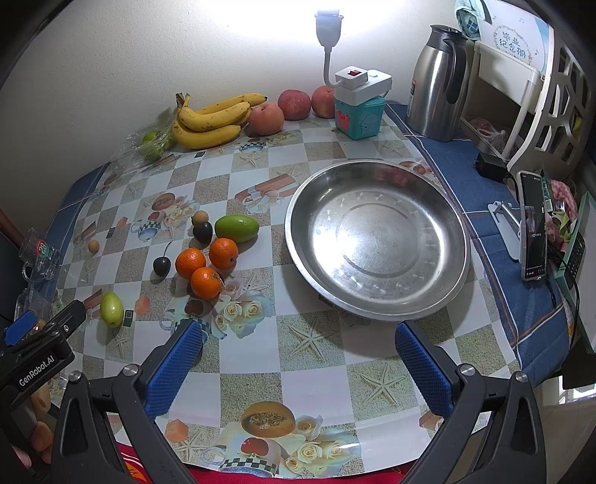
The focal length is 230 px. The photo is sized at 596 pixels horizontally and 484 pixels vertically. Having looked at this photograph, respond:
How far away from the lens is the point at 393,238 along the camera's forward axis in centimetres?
28.1

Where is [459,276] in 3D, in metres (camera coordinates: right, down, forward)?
(0.185, 0.023, 0.213)

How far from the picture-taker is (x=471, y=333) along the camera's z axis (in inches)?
8.10

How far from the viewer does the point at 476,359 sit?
0.188 meters

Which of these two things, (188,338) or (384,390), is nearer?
(188,338)

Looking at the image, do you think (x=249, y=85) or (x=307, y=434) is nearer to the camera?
(x=307, y=434)

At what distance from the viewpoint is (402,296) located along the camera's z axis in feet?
0.792

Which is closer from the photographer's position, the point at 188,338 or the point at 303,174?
the point at 188,338

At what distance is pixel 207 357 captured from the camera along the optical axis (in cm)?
22.5

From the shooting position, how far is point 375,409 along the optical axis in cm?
18.2

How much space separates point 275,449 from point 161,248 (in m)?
0.309

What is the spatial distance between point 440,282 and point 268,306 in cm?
20.6

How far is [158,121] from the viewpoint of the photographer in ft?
1.513

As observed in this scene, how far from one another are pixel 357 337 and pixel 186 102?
566 millimetres

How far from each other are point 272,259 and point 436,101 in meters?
0.465

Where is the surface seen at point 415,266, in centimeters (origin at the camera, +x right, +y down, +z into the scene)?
(14.9, 1.2, 25.9)

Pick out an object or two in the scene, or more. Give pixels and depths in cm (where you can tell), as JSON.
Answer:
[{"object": "teal box", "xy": [360, 115], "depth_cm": 34.4}, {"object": "white lamp plug", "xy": [363, 82], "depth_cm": 28.6}, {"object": "steel basin", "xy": [376, 238], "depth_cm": 28.3}, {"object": "phone", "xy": [533, 227]}, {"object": "steel flask", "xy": [438, 82]}]

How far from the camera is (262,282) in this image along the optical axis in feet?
0.875
